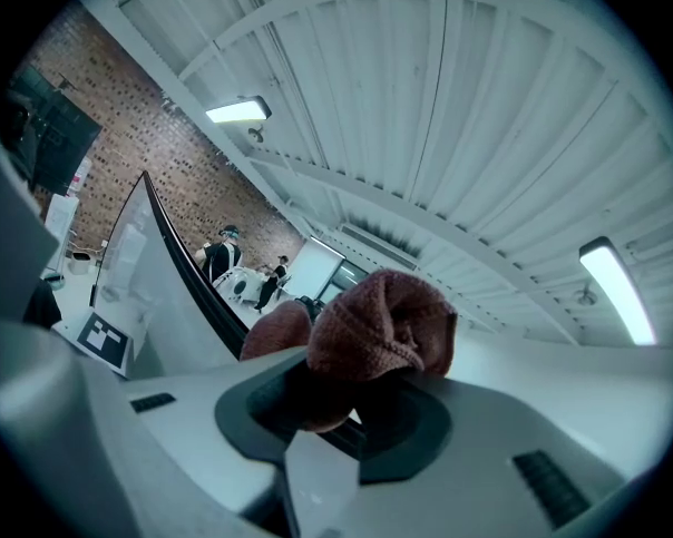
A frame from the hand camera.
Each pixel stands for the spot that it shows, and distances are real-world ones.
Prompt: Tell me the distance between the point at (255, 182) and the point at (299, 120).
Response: 1.90 m.

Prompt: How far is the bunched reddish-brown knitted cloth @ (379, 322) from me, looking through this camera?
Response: 0.07 m.

